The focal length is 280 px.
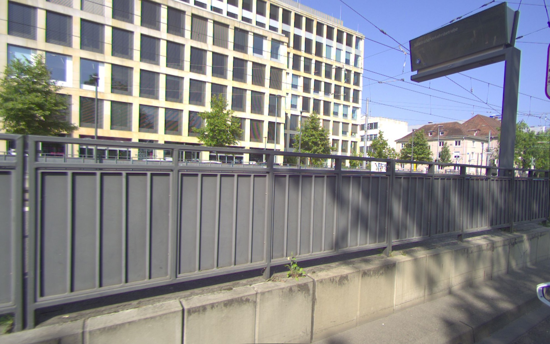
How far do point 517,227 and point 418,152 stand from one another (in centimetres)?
4633

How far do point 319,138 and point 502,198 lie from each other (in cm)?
3111

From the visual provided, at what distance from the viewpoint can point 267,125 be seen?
132 ft

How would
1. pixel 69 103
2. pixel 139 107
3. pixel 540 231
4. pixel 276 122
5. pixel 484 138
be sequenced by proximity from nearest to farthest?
1. pixel 540 231
2. pixel 69 103
3. pixel 139 107
4. pixel 276 122
5. pixel 484 138

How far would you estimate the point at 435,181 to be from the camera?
21.9m

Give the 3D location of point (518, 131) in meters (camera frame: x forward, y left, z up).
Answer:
(69.59, -59.56, 10.18)

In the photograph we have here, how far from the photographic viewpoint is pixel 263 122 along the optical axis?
130 ft

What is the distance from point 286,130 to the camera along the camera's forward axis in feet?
178

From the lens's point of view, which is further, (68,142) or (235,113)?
(235,113)

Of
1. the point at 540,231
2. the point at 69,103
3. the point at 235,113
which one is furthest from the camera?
the point at 235,113

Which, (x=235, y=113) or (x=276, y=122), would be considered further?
(x=276, y=122)

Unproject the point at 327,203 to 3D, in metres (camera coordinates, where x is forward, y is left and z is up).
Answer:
(2.49, -0.45, -0.25)

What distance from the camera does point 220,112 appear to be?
28.4 m

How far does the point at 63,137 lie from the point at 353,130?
53291 mm

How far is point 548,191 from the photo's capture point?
522 centimetres

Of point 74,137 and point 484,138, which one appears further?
point 484,138

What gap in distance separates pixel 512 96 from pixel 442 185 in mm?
20752

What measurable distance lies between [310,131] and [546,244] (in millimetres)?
30431

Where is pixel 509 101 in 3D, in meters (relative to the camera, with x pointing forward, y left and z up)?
(4.41, -3.63, 1.09)

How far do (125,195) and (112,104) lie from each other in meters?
24.5

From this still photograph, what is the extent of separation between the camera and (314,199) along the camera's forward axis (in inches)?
94.7

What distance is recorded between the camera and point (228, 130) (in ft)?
94.9

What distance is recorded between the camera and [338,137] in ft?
201
